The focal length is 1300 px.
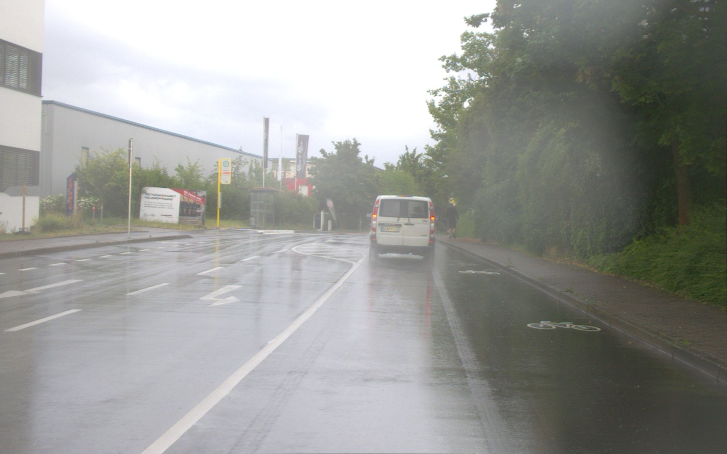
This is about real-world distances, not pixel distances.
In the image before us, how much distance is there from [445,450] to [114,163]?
56621 millimetres

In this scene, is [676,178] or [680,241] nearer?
[680,241]

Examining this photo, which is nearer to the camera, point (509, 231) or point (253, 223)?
point (509, 231)

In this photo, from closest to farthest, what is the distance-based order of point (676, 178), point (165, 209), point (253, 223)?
point (676, 178)
point (165, 209)
point (253, 223)

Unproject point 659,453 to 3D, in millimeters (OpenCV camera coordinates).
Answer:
(1964, 1511, 8535)

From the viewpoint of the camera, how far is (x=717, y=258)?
865 inches

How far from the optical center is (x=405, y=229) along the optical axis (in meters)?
35.5

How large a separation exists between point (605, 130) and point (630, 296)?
481cm

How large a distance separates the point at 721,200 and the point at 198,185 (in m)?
50.8

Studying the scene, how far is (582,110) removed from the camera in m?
26.3

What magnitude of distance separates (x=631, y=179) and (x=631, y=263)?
9.28ft

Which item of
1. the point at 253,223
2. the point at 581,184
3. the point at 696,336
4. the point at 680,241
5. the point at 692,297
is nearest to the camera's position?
the point at 696,336

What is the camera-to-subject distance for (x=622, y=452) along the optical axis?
8454mm

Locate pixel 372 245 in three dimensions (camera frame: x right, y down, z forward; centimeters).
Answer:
(31, 64, 3577)

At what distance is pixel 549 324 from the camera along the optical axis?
60.5 ft

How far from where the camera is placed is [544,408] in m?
10.4

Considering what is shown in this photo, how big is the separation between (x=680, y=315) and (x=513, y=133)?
104 feet

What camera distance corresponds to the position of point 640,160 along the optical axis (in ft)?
88.5

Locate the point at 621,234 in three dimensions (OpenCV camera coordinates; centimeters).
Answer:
(624, 28, 3108)

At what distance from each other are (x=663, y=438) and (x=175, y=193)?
188 feet

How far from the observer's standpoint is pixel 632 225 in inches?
1211

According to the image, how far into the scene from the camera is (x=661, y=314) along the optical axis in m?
18.9

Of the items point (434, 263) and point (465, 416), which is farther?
point (434, 263)
